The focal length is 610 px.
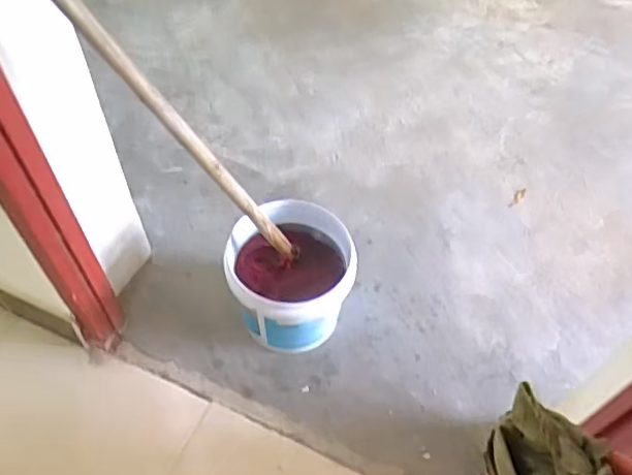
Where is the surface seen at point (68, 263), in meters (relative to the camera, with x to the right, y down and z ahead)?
(-0.448, 0.048, 1.107)

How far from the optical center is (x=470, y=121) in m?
1.806

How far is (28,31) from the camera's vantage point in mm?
924

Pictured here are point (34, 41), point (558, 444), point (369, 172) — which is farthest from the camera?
point (369, 172)

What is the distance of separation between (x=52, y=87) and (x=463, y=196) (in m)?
1.083

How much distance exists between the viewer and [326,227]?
1288mm

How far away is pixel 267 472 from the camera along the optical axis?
4.074ft

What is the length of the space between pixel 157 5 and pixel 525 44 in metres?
1.251

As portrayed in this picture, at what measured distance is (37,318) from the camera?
4.484 ft

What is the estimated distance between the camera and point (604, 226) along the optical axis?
167.1 cm

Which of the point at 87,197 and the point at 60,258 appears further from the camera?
the point at 87,197

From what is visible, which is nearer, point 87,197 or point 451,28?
point 87,197

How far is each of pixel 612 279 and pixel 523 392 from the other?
4.010 ft

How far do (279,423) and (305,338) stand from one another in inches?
7.45

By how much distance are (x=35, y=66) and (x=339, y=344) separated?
846 millimetres

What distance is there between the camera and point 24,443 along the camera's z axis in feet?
4.285

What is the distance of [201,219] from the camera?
158.8 cm

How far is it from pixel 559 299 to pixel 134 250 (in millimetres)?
1043

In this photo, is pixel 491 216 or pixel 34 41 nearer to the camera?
pixel 34 41

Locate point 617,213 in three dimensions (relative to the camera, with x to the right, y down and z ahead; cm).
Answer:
(83.5, -6.7, 169.5)

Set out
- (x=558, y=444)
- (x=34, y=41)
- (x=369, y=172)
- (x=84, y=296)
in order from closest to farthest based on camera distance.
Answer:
(x=558, y=444) → (x=34, y=41) → (x=84, y=296) → (x=369, y=172)

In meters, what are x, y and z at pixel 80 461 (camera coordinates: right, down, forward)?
(-0.499, 0.473, 1.291)

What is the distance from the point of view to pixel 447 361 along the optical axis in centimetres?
139.5
